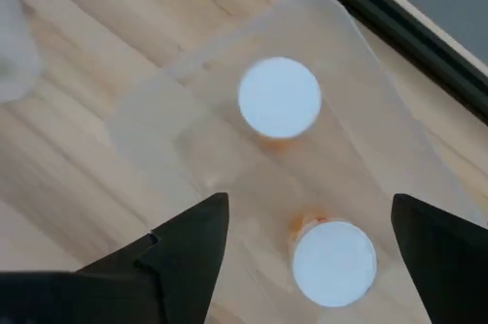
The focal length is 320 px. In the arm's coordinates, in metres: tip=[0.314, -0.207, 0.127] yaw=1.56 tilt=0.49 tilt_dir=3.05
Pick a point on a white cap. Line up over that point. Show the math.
White cap: pixel (335, 260)
Where the gripper would land: (291, 197)
Error right in the image ≈ 0.019 m
Error up in the image ≈ -0.031 m
Image right, in the arm's axes = (cos(yaw), sin(yaw)) = (cos(1.56), sin(1.56)) = (0.011, 1.000)
Image up, in the arm's axes = (-sin(yaw), cos(yaw)) = (-1.000, 0.011)
Move = error right * image right + error up * image up = 0.019 * (0.011, 1.000) + (-0.031) * (-1.000, 0.011) = (0.031, 0.019) m
Target = tip + move = (0.314, -0.207) + (0.031, 0.019) = (0.345, -0.188) m
Length of the move = sqrt(0.031^2 + 0.019^2) = 0.036 m
Lined up before the move (within 0.02 m)? 0.036 >= 0.02, so no
